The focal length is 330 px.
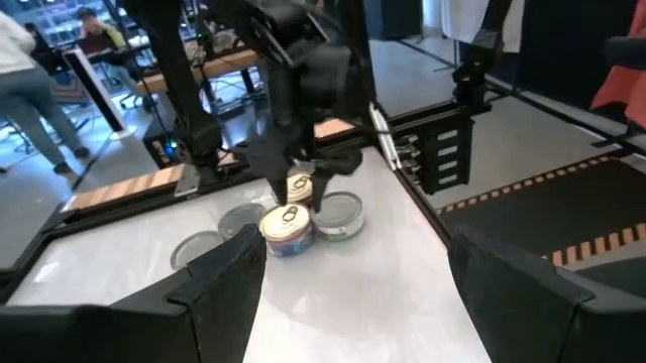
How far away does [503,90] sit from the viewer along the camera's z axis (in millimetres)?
2715

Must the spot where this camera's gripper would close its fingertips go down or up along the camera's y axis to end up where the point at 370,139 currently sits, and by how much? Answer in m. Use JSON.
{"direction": "up", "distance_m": 0.119}

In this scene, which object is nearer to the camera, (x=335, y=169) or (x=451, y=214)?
(x=335, y=169)

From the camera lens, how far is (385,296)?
42.6 cm

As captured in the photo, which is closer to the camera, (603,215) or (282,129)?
(282,129)

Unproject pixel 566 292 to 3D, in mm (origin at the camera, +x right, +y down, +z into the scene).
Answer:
(46, 21, 61)

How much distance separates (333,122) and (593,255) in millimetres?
1290

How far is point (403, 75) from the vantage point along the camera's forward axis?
131.12 inches

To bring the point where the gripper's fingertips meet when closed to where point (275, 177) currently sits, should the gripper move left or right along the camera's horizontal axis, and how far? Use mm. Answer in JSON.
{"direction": "left", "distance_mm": 72}

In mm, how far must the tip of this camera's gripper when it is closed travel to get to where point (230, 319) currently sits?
49

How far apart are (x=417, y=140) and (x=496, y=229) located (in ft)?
3.489

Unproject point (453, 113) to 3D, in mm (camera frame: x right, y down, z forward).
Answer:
(289, -162, 738)

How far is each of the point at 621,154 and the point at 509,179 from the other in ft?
2.065

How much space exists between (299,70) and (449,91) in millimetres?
2747

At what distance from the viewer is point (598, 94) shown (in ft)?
6.312

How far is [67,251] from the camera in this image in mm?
653

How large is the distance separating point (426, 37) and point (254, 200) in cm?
428.6

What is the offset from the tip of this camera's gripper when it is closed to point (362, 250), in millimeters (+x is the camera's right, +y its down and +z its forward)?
(45, 81, 387)

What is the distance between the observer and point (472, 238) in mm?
91

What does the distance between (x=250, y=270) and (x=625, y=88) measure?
2.449m

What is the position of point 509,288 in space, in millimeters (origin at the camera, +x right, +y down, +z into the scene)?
(42, 24, 75)

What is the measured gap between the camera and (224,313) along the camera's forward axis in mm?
72

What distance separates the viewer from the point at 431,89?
2.897 metres

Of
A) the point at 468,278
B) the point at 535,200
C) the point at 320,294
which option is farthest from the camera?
the point at 535,200

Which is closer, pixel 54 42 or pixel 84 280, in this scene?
pixel 84 280

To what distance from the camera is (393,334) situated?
0.384 meters

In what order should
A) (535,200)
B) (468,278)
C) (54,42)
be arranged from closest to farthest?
(468,278) → (535,200) → (54,42)
